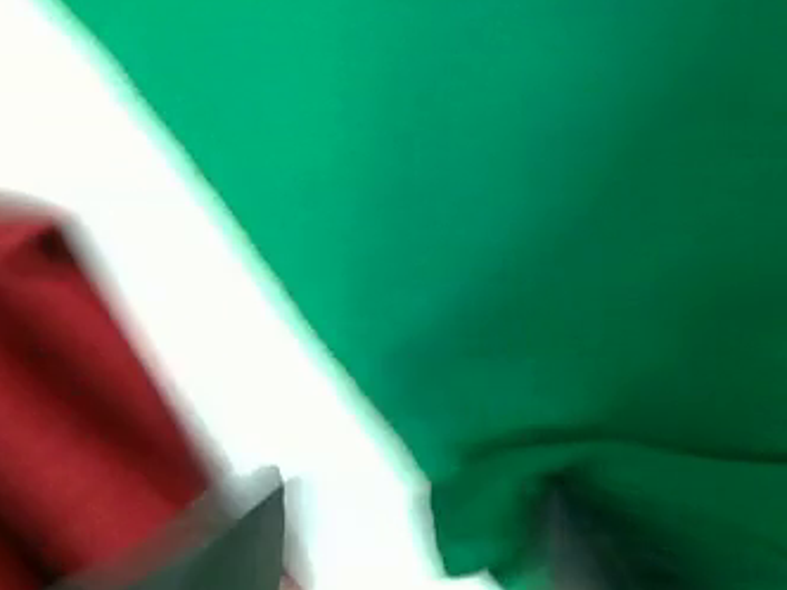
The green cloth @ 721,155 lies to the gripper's right.
